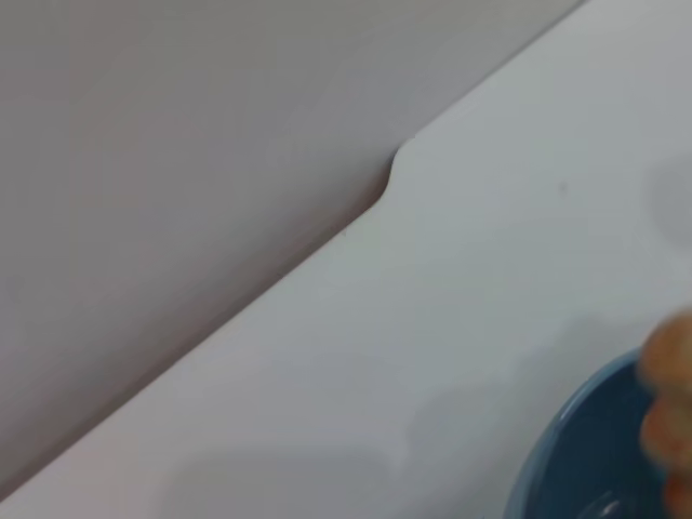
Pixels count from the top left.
I'd like to know the distance between the surface at 39,474 and the surface at 346,398. Report lengths in cm. No need to be exact. 15 centimetres.
What's the length of the vector from the surface at 176,82 to the surface at 87,27? Report lengths in cm. No need to be exact. 5 centimetres.
Is the surface at 546,116 farther from the camera than the surface at 388,306, or is it the other way around? The surface at 546,116.
What's the distance to the surface at 87,27 from the camera position? Report lengths in cm. No need to be exact. 23 centimetres.
